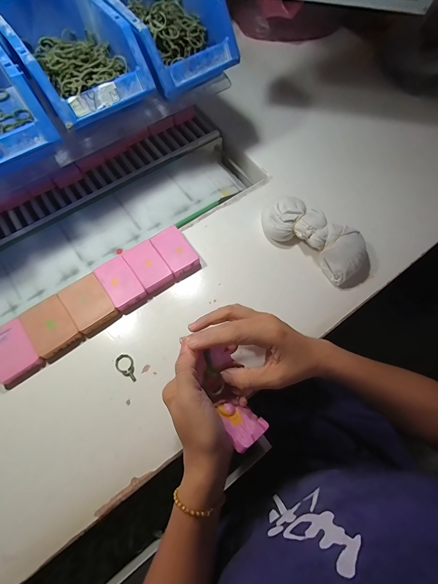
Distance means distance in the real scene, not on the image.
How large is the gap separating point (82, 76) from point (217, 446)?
0.438 m

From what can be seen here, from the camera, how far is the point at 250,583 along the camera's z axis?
0.699ft

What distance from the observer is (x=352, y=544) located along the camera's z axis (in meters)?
0.210

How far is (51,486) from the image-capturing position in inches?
12.28

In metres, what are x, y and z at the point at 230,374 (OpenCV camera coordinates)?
(0.011, 0.084, 0.278)

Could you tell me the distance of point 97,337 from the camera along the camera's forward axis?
1.224ft

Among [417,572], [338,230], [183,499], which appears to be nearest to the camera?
[417,572]

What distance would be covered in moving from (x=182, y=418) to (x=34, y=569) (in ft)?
0.767

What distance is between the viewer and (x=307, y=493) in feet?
0.931

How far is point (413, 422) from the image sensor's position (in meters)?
0.304

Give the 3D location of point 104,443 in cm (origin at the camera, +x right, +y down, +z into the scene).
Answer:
(-13.5, 17.9, 32.4)

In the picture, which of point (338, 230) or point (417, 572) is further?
point (338, 230)

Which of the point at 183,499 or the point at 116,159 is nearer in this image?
the point at 183,499

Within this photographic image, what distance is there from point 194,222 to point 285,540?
0.402m

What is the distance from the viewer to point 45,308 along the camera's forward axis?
37.0cm

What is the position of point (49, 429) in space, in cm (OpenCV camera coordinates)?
(-20.6, 16.7, 33.3)

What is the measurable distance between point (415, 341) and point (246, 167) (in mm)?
889

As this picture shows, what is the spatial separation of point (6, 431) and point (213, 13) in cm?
58.8

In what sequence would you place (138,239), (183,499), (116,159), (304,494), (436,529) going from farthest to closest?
(116,159) > (138,239) > (304,494) > (183,499) > (436,529)

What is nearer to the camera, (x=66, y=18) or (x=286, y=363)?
(x=286, y=363)

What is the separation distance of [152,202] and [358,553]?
18.42 inches

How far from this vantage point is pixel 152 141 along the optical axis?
1.676 feet

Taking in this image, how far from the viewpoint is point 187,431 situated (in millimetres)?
247
